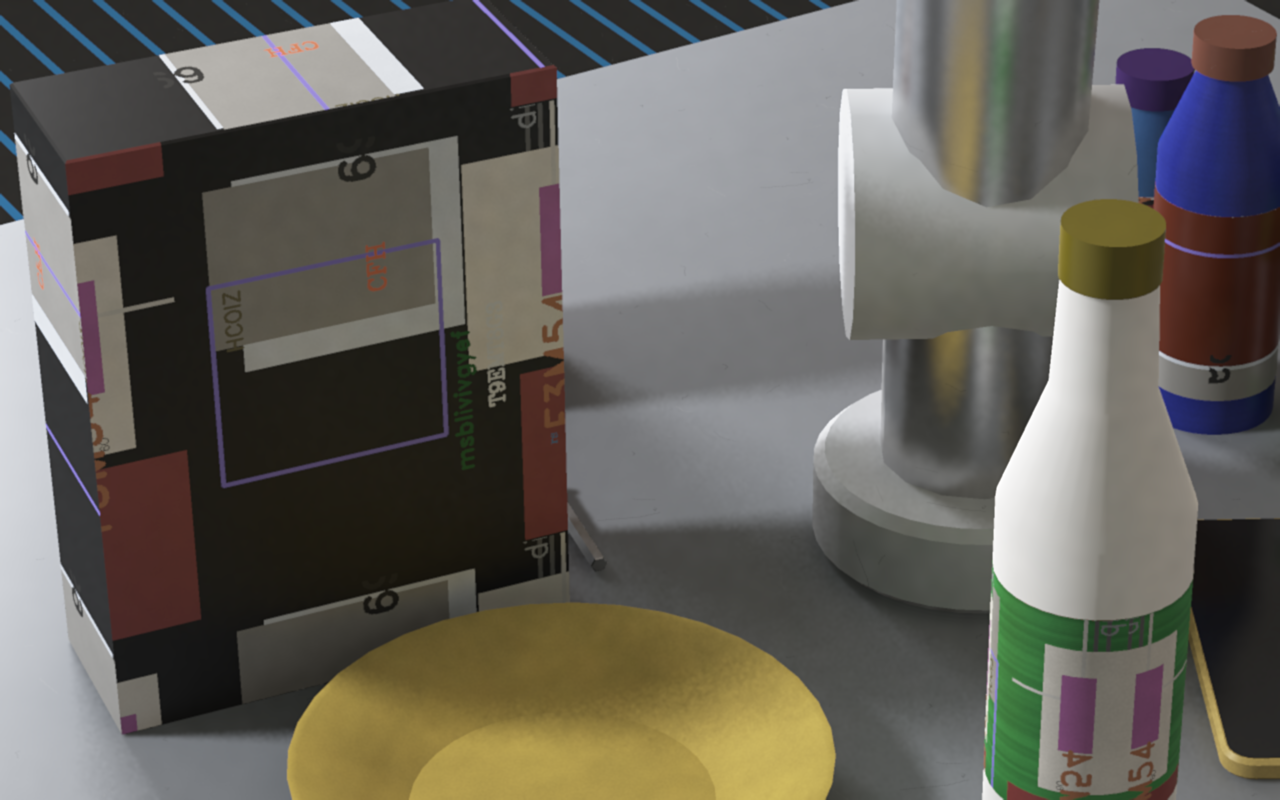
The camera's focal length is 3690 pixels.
- distance the bottle at column 1094, row 541 and pixel column 196, row 306
Reply in plain English.
- Estimated: 0.30 m.
- Let me know the depth of the bottle at column 1094, row 541. Reply in plain English.
- The bottle at column 1094, row 541 sits about 1.07 m away.
- Is the box at column 297, row 348 nearer than 1.7 m to the camera or not? Yes or no?
- Yes.
- Work out whether pixel column 587, row 659 or pixel column 2, row 254 is the more distant one. Reply in plain English.
- Pixel column 2, row 254, it's more distant.
- Which one's further back, pixel column 726, row 220 or pixel column 196, row 306? Reply in plain English.
- Pixel column 726, row 220 is the more distant one.
- Does pixel column 415, row 246 fall at a range of less than 2 m from the camera? Yes or no?
- Yes.
- Not the pixel distance, the real one: how far is the box at column 297, row 348 from pixel column 726, row 220? Reply in plain English.
- 0.40 m
- Give me the depth of pixel column 22, row 771. Reply in plain English.
- Pixel column 22, row 771 sits about 1.22 m away.
